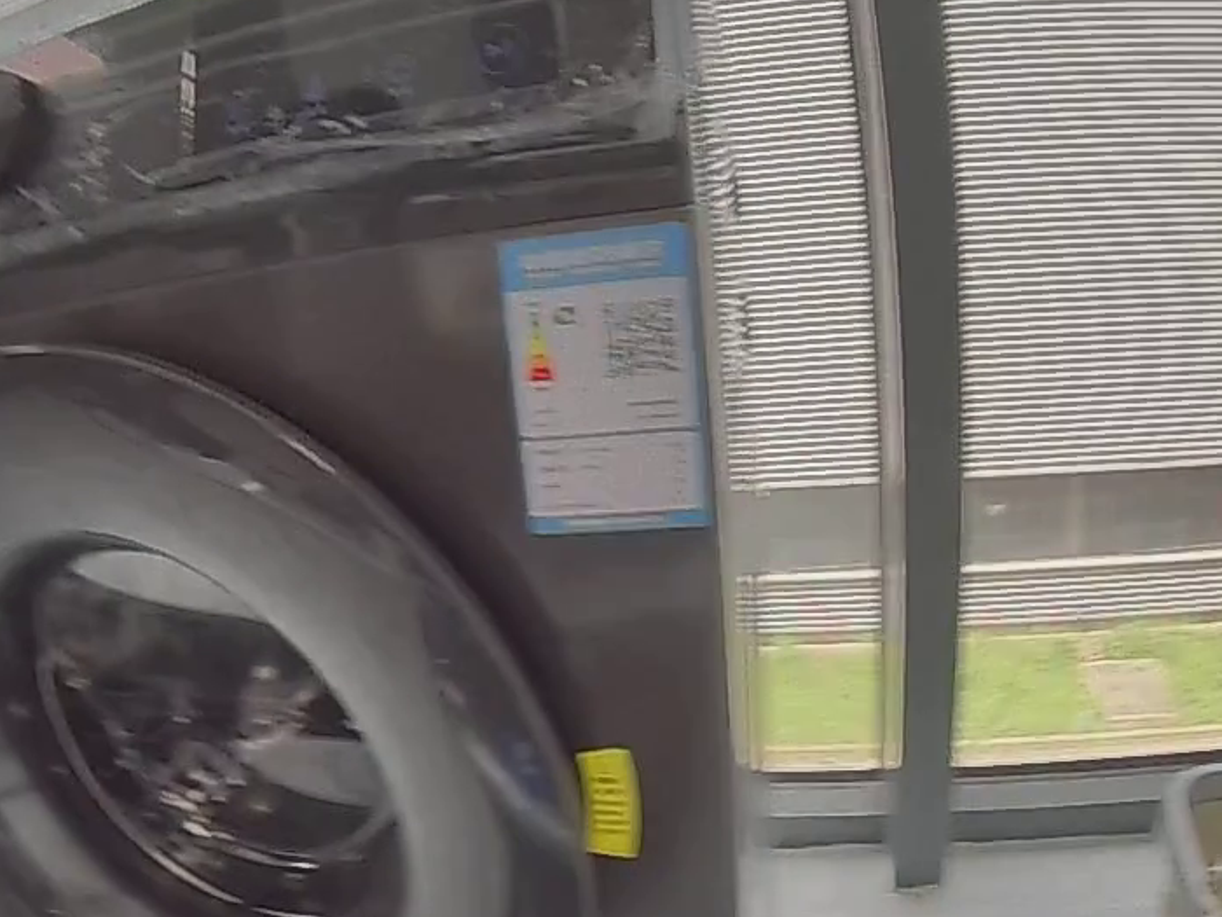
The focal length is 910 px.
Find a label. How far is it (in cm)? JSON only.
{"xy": [603, 327], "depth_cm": 31.5}
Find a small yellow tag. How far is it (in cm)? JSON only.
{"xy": [615, 802], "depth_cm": 36.7}
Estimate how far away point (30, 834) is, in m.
0.481
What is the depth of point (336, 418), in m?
0.348
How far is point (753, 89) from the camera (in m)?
0.880
